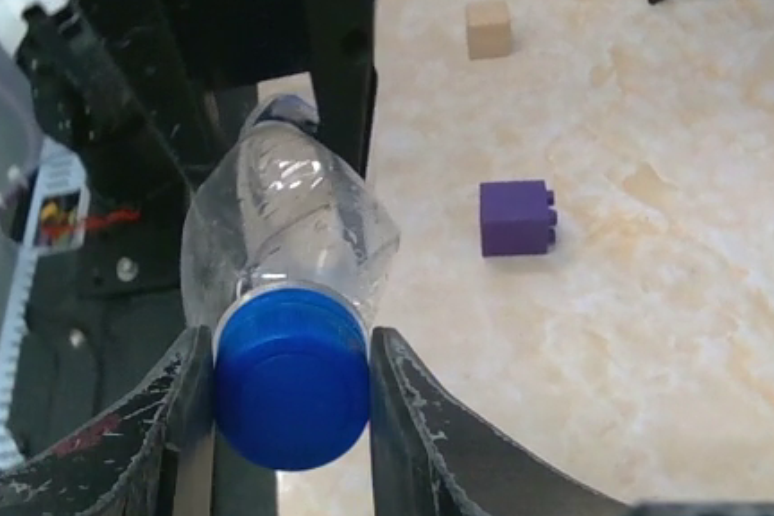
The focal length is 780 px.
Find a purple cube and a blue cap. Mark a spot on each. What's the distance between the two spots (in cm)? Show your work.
Purple cube: at (520, 219), depth ≈ 44.0 cm
Blue cap: at (292, 364), depth ≈ 13.2 cm
Offset across the image ≈ 12.4 cm
Depth offset = 44.0 − 13.2 = 30.8 cm
Distance = √(offset across the image² + depth offset²) = √(12.4² + 30.8²) = 33.2 cm
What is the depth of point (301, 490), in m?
0.391
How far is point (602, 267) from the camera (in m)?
0.448
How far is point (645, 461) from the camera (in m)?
0.371
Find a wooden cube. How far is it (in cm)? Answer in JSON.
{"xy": [488, 15], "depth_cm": 57.5}
